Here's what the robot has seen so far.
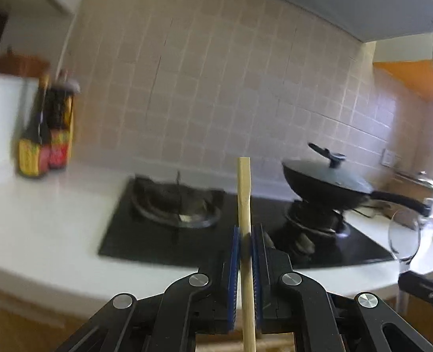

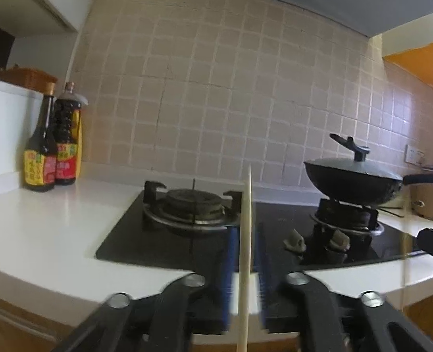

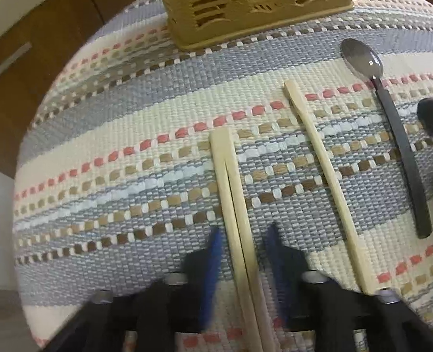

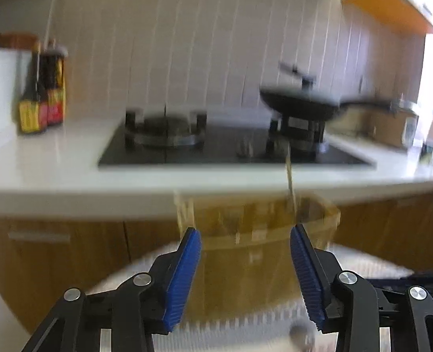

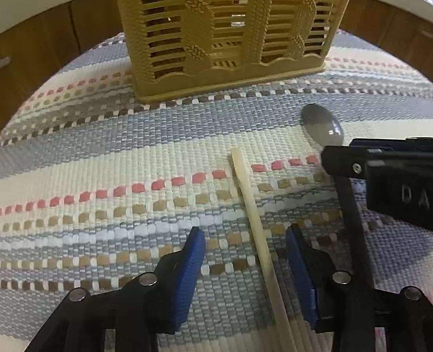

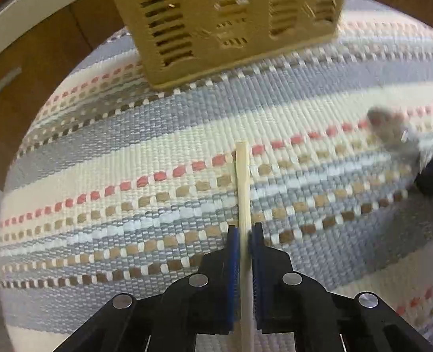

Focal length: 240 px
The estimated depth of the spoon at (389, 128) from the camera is six inches.
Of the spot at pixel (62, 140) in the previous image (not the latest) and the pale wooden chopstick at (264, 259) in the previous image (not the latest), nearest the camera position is the pale wooden chopstick at (264, 259) in the previous image (not the latest).
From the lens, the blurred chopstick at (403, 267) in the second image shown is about thirteen inches away.
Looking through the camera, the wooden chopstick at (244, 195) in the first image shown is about six inches away.
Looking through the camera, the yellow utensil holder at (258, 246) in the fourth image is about nine inches away.
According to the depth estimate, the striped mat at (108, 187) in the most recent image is six inches from the camera.
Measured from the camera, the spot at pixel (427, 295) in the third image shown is four inches away.
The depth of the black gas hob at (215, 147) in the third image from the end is twenty-three inches.
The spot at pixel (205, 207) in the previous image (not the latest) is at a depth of six inches.
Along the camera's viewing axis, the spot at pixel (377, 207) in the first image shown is forty-one inches out.
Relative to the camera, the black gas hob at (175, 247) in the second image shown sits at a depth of fifteen inches.
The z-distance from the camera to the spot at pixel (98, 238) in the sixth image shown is six inches.
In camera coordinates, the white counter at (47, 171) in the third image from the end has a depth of fifteen inches.
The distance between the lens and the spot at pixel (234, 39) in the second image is thirty inches.
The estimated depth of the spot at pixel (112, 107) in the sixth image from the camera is seven inches.
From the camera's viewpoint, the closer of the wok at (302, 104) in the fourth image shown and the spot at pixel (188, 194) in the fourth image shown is the spot at pixel (188, 194) in the fourth image shown.
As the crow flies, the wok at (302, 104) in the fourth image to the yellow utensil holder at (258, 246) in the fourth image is twenty inches.
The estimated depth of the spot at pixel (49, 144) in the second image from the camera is twenty inches.
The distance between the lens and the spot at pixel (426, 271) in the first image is eighteen inches.
